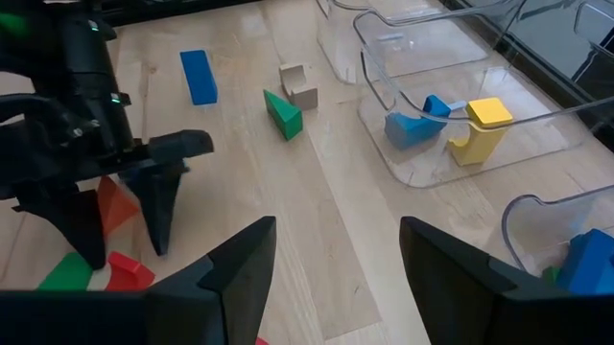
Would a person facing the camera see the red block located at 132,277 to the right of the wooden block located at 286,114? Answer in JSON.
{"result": "yes"}
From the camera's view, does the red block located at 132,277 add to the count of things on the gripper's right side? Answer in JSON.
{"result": "no"}
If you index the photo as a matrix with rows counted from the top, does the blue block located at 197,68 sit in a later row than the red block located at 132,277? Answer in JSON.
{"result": "no"}
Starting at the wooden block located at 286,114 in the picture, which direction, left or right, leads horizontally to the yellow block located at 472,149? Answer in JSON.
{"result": "right"}
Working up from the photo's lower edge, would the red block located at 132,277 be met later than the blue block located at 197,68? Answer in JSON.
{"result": "no"}
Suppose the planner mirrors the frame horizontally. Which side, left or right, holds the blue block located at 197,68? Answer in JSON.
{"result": "right"}
